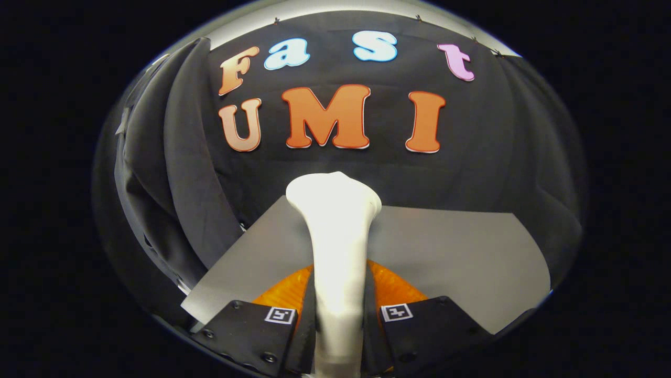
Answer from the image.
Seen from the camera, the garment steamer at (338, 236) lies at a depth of 12.3 centimetres.
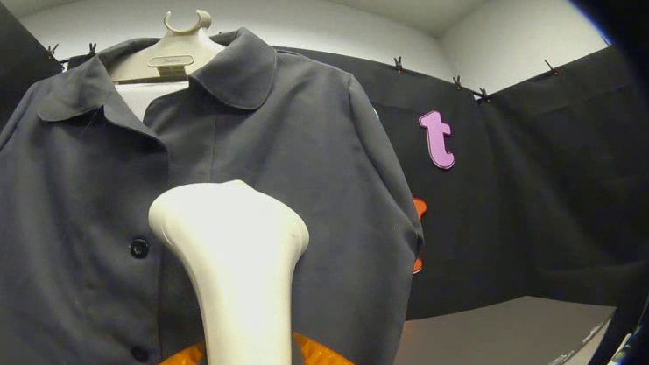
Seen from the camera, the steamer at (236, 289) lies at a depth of 10.9 centimetres.
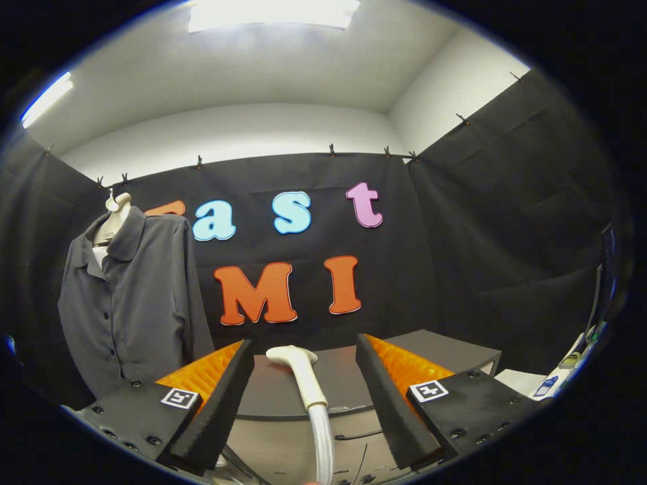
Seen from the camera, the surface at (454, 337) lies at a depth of 101.6 centimetres.
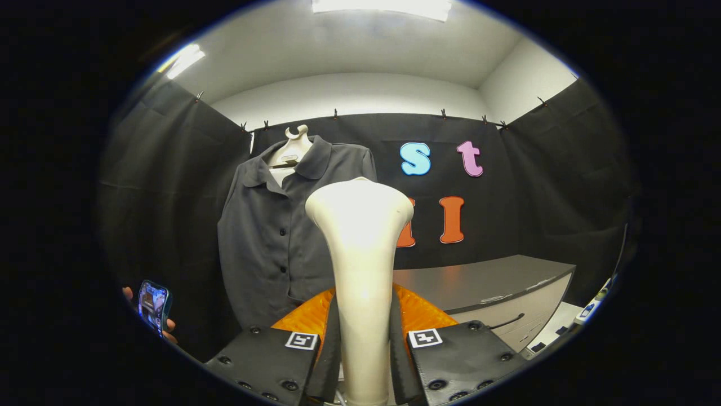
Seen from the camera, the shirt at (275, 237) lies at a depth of 38.9 centimetres.
